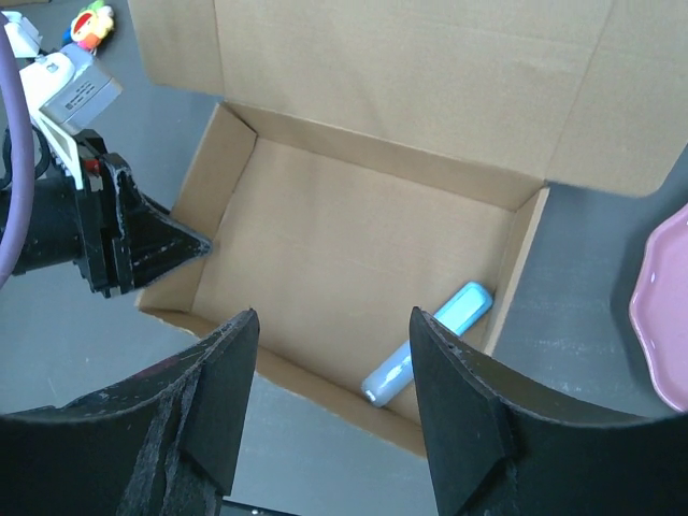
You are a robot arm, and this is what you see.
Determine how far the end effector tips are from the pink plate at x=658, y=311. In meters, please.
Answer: 0.242 meters.
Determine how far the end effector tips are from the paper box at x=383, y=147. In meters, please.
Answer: 0.194 meters.
